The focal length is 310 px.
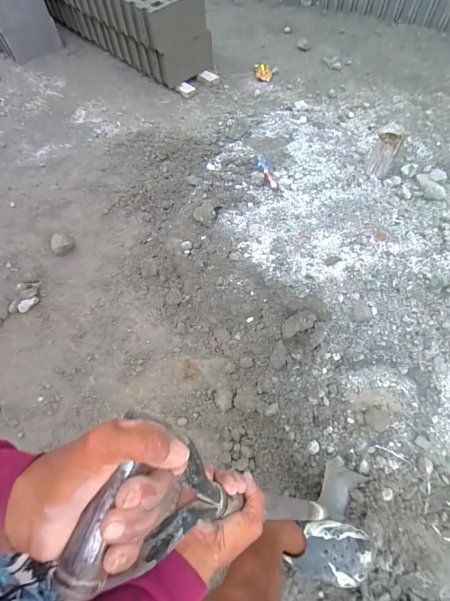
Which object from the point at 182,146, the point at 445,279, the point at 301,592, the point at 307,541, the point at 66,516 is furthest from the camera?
the point at 182,146

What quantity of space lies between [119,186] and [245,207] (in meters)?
0.902

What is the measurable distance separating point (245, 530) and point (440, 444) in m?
0.921

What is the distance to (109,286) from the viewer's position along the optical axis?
1432 mm

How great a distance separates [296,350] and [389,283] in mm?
388

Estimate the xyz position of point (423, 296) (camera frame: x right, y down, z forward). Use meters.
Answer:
(0.680, -0.013, 1.063)

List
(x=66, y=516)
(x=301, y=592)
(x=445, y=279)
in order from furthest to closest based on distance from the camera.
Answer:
(x=445, y=279), (x=301, y=592), (x=66, y=516)

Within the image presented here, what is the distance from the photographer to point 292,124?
1.825 meters

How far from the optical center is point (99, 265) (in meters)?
1.504

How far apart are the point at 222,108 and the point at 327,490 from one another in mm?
2350

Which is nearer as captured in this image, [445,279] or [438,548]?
[438,548]

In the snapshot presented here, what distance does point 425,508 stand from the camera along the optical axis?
0.896m

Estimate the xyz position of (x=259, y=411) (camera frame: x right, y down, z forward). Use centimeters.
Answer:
(11.7, 37.4, 104.2)

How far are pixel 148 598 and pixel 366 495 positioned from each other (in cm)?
79.4

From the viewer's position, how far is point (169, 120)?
2141 millimetres

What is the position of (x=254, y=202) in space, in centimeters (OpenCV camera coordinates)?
(12.5, -41.1, 130.9)

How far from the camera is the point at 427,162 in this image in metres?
1.740

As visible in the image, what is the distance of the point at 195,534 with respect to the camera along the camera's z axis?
1.070ft

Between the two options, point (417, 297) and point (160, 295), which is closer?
point (417, 297)

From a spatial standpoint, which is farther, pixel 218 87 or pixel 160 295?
pixel 218 87

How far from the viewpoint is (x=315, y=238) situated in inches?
46.84

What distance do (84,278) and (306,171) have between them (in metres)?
1.180

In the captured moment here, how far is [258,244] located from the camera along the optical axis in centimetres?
116.8
